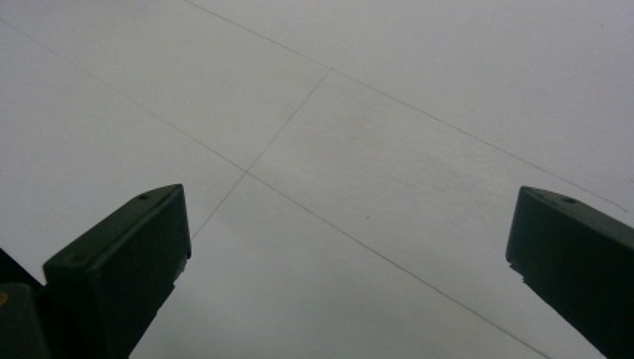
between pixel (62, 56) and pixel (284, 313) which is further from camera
Pixel (62, 56) is the more distant one.
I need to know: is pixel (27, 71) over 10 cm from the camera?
yes
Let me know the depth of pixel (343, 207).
Estimated at 18.2 cm.
